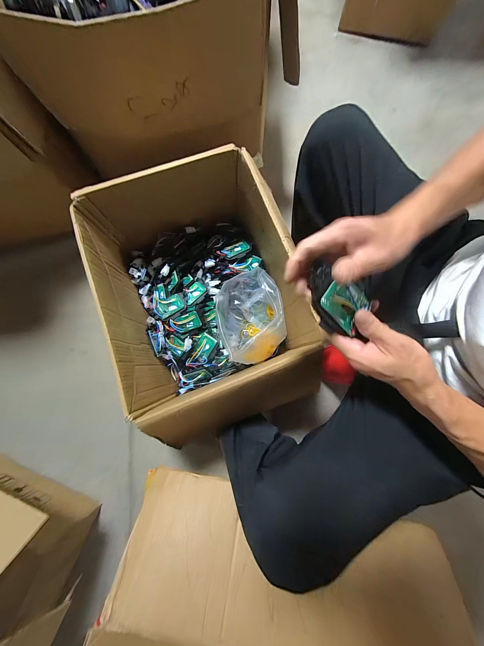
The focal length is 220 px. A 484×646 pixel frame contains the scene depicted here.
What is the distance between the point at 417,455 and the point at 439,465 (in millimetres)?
28

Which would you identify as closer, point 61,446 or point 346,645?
point 346,645

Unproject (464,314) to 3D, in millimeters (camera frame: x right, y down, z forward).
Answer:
(288, -10, 287)

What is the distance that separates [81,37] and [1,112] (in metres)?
0.246

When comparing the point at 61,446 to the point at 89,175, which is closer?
the point at 89,175

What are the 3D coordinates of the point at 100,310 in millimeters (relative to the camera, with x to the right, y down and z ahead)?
(-290, -26, 454)

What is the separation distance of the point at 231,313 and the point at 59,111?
2.193ft

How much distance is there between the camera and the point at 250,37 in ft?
1.621

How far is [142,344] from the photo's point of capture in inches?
23.06

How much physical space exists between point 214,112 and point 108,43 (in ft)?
0.861

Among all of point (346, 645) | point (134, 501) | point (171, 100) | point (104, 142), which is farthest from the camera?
point (134, 501)

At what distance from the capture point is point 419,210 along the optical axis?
9.79 inches

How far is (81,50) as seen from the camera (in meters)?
0.445

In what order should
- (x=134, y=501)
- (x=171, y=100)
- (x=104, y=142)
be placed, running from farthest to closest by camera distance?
1. (x=134, y=501)
2. (x=104, y=142)
3. (x=171, y=100)

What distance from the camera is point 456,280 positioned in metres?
0.338

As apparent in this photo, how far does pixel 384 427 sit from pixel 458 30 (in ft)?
6.439

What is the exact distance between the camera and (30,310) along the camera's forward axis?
2.781ft

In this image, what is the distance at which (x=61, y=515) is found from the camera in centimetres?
62.6

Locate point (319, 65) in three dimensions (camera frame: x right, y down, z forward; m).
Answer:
(0.364, -1.208, 1.041)

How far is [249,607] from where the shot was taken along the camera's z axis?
0.356 metres

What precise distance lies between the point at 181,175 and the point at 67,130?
1.223 feet

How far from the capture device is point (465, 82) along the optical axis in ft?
3.277

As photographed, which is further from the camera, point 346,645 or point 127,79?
point 127,79
